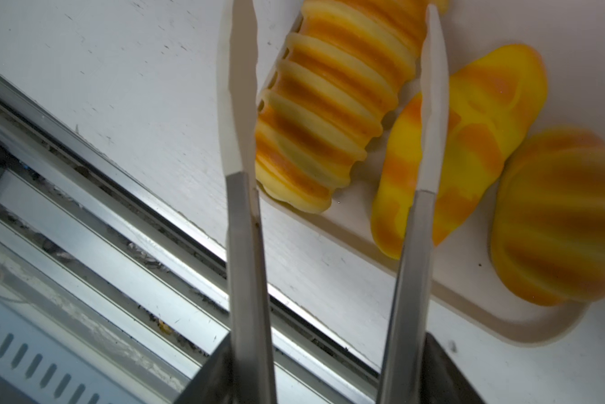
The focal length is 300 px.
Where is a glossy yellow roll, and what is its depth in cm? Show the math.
Pixel: (343, 71)
Endpoints: (291, 33), (400, 86)
Apparent size = √((400 - 291)² + (86 - 33)²) = 121 px
Actual size ≈ 6.0 cm
Depth = focal length · actual size / apparent size = 300 · 6.0 / 121 = 14.9 cm
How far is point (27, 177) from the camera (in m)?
0.195
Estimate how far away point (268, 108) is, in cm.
15.1
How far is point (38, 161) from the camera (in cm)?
19.2
